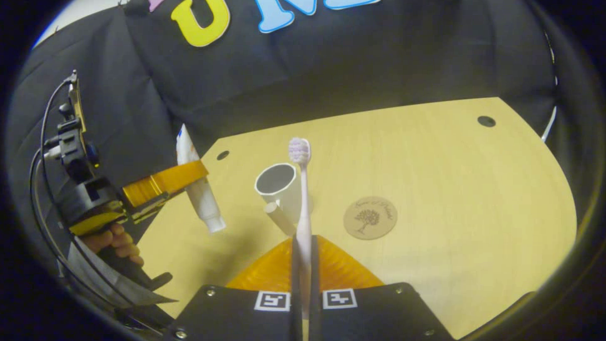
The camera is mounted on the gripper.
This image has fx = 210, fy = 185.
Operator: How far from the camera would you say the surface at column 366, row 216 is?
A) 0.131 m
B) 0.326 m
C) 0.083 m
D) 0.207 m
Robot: B)
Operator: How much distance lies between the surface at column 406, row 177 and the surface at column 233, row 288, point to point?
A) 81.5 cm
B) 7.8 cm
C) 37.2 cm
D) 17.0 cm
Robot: C)
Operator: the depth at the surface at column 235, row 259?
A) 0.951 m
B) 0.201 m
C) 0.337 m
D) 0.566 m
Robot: C)
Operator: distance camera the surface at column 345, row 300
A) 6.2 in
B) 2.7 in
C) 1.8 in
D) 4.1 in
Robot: B)
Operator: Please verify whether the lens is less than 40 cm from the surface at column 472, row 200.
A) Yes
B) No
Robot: A)
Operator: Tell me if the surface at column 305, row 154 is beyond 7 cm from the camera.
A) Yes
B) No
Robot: A)
